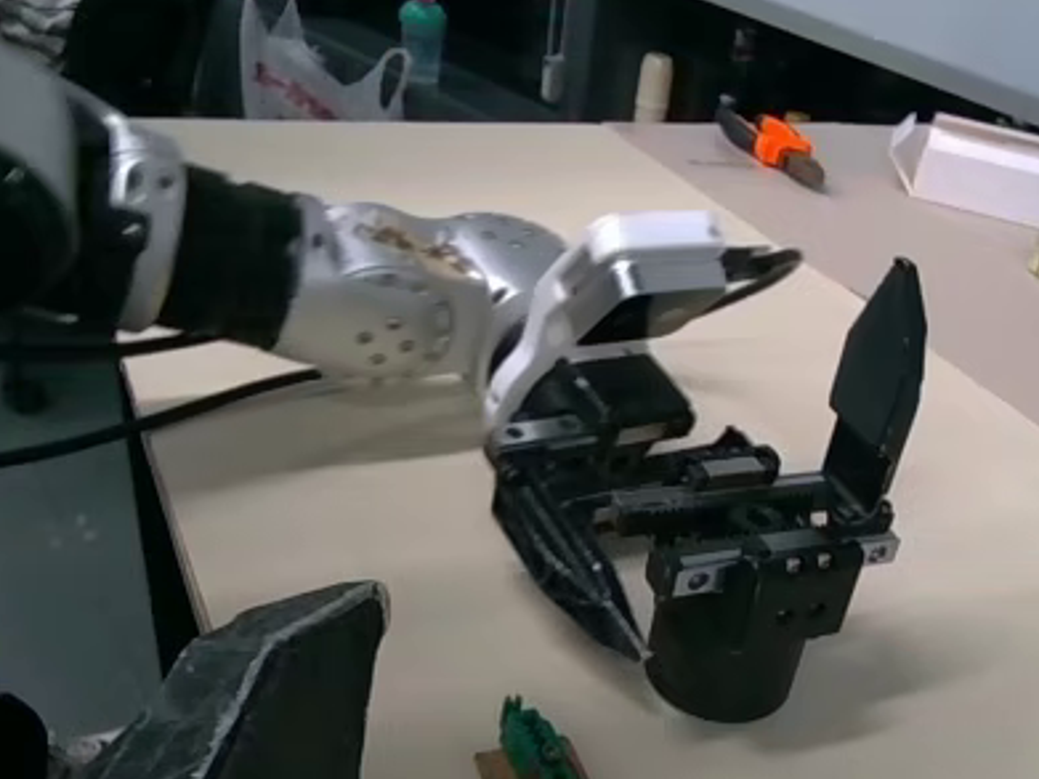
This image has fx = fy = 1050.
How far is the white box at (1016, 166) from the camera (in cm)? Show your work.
Actual size ≈ 7.0 cm
Edges: (1004, 219), (1024, 134)
Size in pixels = sqrt((1024 - 1004)^2 + (219 - 134)^2) = 87 px
Depth = focal length * actual size / size in pixels = 1050 * 7.0 / 87 = 84.5 cm
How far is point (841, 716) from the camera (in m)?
0.312
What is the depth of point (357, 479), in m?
0.373
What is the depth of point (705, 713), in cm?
30.0
